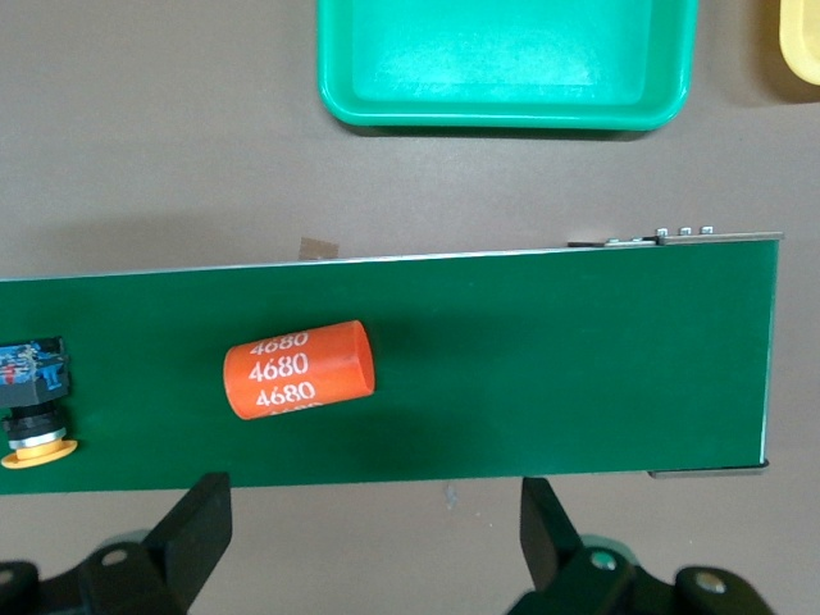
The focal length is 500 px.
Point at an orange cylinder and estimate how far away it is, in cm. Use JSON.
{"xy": [311, 368], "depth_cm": 26.8}
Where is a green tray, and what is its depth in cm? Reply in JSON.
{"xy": [551, 361], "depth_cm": 31.8}
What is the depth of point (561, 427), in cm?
32.4
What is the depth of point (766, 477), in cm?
39.9
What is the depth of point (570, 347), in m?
0.317
